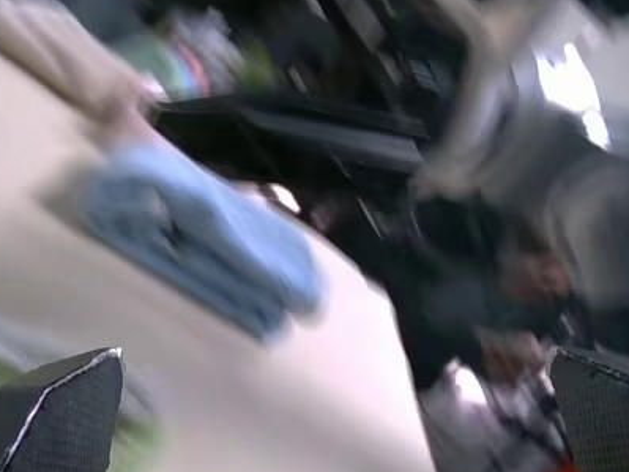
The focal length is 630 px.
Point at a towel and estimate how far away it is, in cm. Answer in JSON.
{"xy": [155, 206], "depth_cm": 34.1}
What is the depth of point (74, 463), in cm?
8.2
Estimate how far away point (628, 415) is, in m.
0.08
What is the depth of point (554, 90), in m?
0.22
